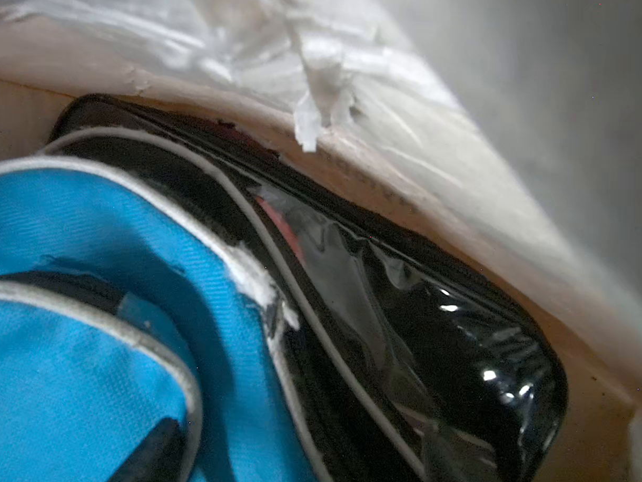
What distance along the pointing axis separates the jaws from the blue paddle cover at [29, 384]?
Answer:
~0.3 in
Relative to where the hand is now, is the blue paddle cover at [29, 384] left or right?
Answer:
left
